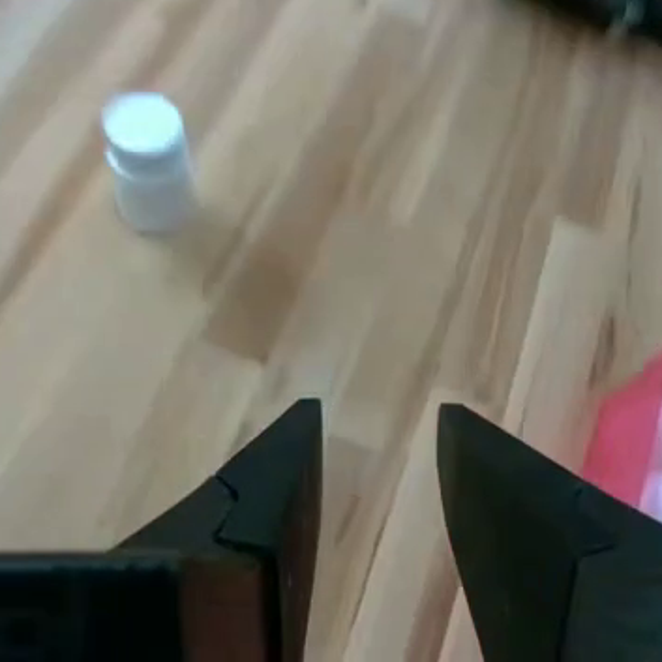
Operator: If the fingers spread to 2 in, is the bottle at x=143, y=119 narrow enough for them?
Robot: yes
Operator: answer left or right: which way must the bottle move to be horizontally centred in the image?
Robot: right
